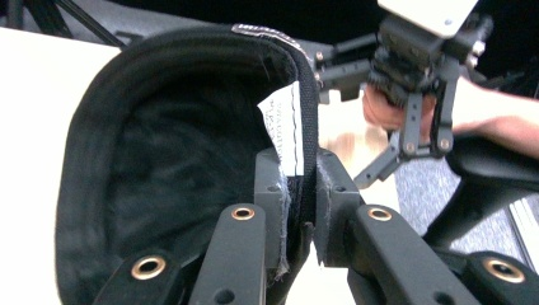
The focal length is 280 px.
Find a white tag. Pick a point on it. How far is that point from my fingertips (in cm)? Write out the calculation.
Where the fingertips would meet: at (293, 170), depth ≈ 11.4 cm
White tag: at (289, 130), depth ≈ 9.4 cm
Ahead = object depth − fingertip depth = 9.4 − 11.4 = -2.0 cm
Right of the fingertips ≈ -0.3 cm
Down from the fingertips ≈ -1.5 cm
Distance = √(ahead² + right² + down²) = √((-2.0)² + (-0.3)² + (-1.5)²) = 2.5 cm
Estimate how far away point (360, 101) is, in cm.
37.0
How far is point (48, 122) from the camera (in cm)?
29.4
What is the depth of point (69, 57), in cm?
35.5
